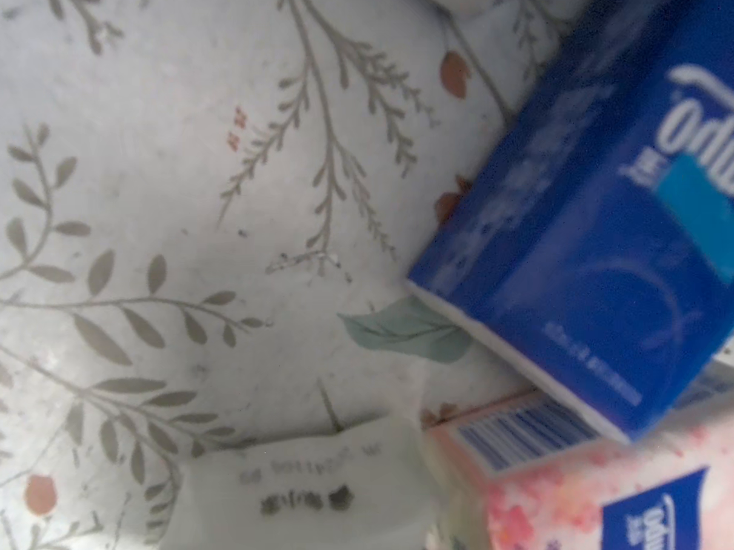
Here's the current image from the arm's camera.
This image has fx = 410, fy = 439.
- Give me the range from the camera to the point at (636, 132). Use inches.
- Close to 3 inches.
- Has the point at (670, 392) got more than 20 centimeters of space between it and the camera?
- No.
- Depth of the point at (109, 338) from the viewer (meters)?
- Roughly 0.07 meters.
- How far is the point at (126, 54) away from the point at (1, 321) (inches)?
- It's about 2 inches.
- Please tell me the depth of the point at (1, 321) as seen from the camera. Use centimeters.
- 6 centimeters, roughly.
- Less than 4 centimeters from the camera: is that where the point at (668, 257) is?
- No.
